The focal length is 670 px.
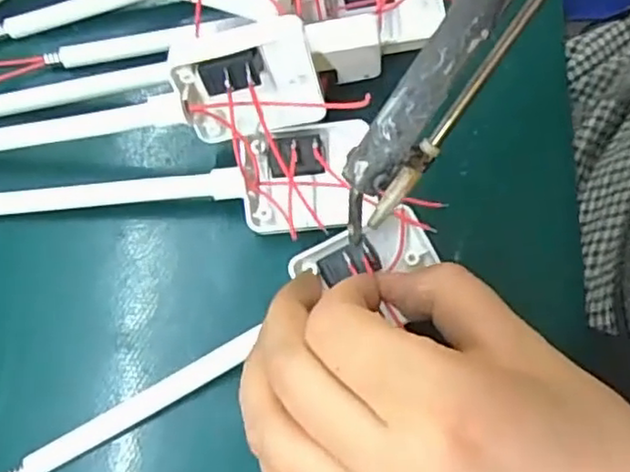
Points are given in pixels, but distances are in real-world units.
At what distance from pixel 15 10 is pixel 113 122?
3.07 inches

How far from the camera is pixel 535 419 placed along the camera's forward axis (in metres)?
0.154

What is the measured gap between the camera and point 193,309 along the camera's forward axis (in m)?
0.239

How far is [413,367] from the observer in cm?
15.7

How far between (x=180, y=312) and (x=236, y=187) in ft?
0.161

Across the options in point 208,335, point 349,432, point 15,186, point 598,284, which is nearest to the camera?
point 349,432

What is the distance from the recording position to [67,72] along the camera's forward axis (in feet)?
0.875

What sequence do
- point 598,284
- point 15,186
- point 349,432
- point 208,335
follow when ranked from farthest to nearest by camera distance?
point 598,284
point 15,186
point 208,335
point 349,432

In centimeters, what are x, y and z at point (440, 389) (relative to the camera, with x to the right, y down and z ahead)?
(2.9, 3.5, 15.2)

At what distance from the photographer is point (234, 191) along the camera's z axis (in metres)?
0.240

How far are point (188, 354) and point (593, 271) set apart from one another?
0.684 feet

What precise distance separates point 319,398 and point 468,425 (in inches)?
1.57

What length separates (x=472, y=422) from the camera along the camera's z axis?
0.488 ft

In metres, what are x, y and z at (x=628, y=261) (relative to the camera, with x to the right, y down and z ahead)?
(0.143, 0.011, 0.301)

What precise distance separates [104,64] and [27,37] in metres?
0.033

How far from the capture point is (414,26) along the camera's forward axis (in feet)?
0.890

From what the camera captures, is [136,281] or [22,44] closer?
[136,281]

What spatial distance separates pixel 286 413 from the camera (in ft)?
0.585

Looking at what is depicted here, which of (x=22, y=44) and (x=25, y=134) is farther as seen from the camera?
(x=22, y=44)

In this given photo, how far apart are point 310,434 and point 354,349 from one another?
0.086ft

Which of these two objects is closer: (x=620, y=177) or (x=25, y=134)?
(x=25, y=134)

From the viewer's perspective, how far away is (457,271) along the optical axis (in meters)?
0.198

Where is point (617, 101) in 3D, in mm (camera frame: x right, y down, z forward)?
(172, -76, 377)
